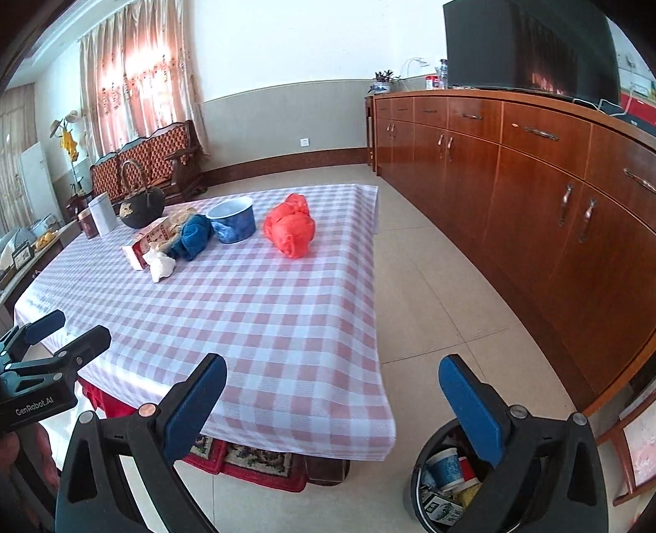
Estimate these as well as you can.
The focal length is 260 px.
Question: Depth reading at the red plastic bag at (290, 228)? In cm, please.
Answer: From the lens, the red plastic bag at (290, 228) is about 31.2 centimeters away.

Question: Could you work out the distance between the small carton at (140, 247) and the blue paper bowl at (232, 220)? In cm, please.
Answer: The actual distance between the small carton at (140, 247) and the blue paper bowl at (232, 220) is close to 18.8 centimeters.

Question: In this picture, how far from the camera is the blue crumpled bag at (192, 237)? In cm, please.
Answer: From where the picture was taken, the blue crumpled bag at (192, 237) is about 36.2 centimeters away.

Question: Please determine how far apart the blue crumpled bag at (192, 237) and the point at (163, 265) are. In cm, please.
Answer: A straight line from the blue crumpled bag at (192, 237) to the point at (163, 265) would be 6.6 centimeters long.

